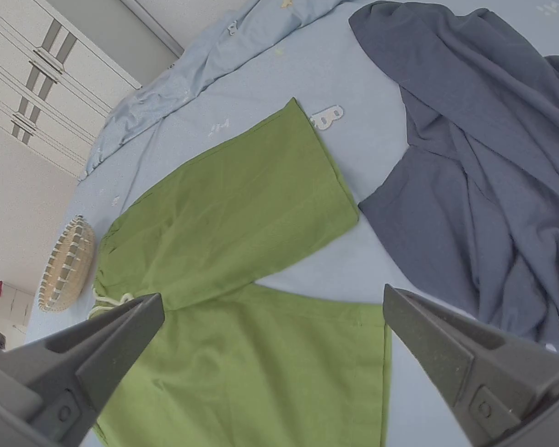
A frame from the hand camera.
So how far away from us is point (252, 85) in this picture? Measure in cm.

Roughly 42.7 cm from the viewpoint.

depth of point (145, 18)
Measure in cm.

105.5 cm.

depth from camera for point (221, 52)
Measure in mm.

It's about 510 mm away.

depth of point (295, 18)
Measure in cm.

41.7 cm, roughly.

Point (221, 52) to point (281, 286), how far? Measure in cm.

It comes to 59.6 cm.

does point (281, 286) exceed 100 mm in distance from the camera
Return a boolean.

True

